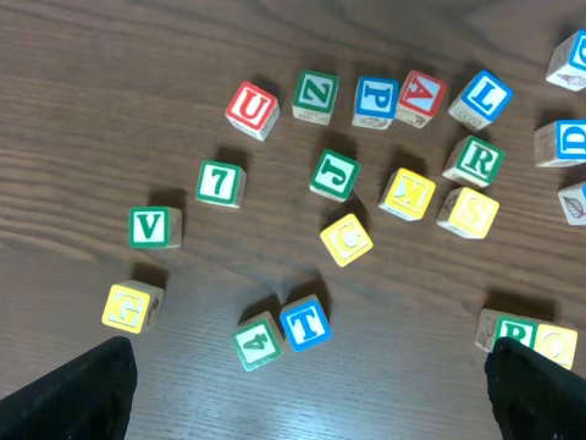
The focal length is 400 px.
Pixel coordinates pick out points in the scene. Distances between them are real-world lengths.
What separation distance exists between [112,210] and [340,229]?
0.187 meters

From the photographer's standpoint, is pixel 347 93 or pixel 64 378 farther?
pixel 347 93

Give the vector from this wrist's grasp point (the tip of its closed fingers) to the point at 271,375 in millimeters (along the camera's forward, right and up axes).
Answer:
(224, -20, -92)

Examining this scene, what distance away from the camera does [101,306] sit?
328mm

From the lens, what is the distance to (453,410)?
31.1 cm

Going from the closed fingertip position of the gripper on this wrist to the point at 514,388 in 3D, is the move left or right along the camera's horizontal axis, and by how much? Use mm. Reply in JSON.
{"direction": "right", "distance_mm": 43}

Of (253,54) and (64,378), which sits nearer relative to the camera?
(64,378)

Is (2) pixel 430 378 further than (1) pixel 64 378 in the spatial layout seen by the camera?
Yes

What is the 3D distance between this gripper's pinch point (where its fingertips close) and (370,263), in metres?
0.233

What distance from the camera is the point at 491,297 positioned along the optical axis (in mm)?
314

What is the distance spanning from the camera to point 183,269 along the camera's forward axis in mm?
326

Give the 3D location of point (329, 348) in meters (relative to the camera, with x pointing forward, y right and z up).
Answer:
(0.318, 0.029, -0.104)

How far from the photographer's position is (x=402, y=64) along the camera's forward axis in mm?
327

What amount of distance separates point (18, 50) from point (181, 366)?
298 millimetres

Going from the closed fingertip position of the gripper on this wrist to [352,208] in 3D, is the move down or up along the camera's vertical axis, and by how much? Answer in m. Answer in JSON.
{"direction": "up", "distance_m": 0.043}

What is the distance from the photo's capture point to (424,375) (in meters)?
0.314

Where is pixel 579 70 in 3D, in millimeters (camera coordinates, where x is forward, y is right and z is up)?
(291, 218, 114)

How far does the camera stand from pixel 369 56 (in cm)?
32.8

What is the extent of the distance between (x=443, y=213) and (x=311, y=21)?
0.193m

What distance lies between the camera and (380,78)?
29.7 cm

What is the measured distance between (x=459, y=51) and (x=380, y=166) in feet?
0.389

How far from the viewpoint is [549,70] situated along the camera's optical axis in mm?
316

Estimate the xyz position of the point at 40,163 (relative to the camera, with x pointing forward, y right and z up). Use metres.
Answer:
(0.336, -0.210, 0.047)

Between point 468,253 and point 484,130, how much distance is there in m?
0.103

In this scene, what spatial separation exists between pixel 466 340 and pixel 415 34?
0.255 metres
